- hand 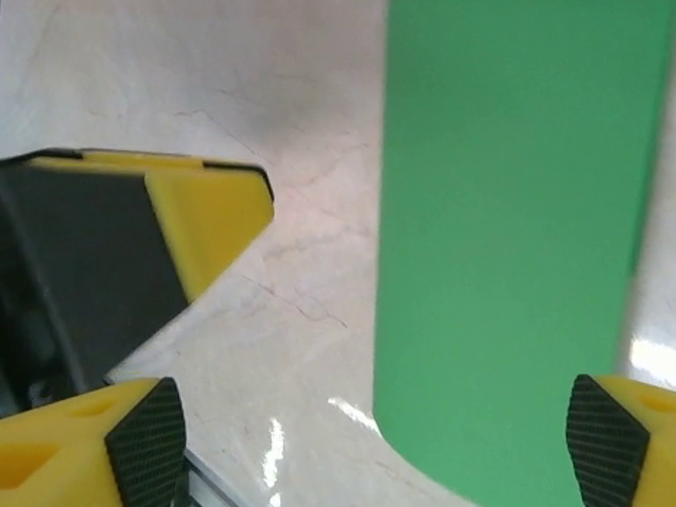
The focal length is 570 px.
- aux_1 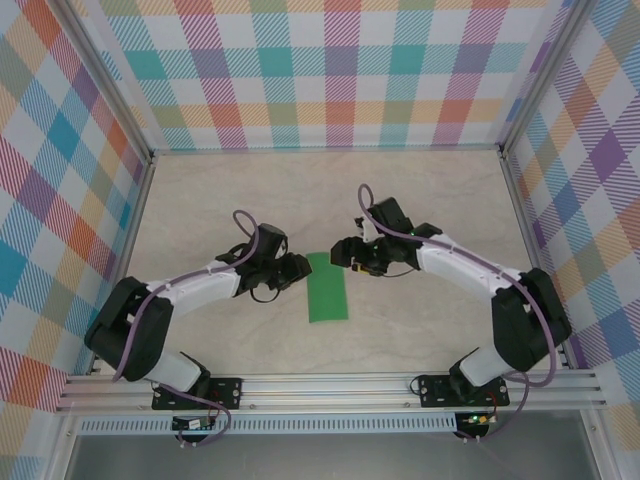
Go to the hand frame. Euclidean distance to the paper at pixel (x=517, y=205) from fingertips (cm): 11.6
